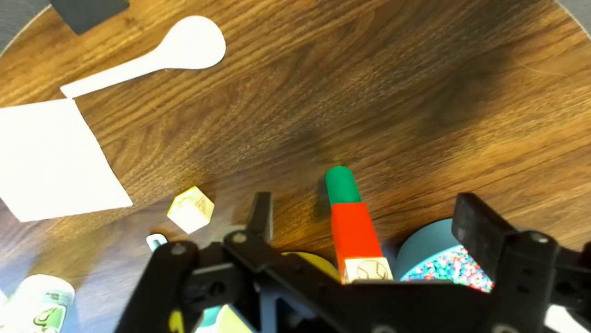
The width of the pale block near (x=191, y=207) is 1.7 in.
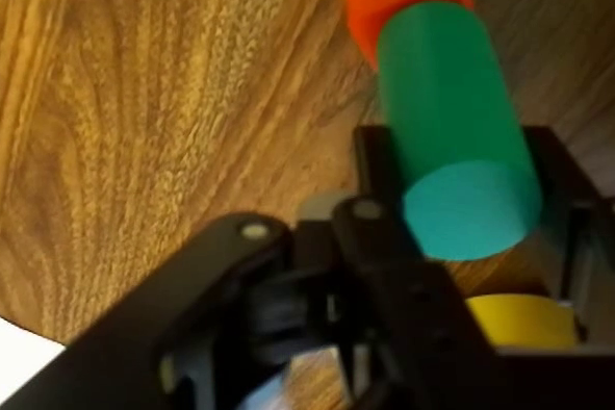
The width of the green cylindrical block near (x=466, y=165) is 1.0 in.
